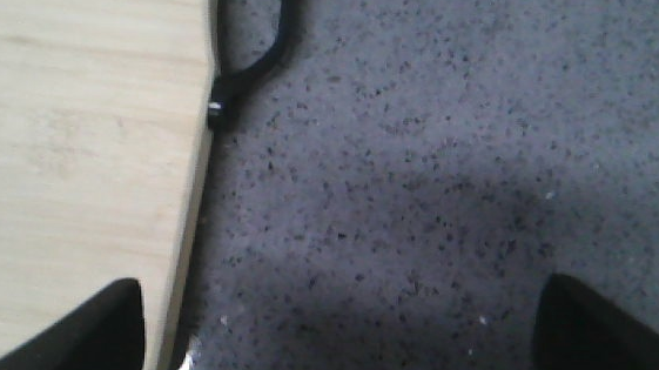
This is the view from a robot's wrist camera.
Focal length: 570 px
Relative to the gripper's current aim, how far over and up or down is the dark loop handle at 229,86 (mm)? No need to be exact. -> 36 to the left, 31 up
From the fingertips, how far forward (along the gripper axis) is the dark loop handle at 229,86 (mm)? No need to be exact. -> 75
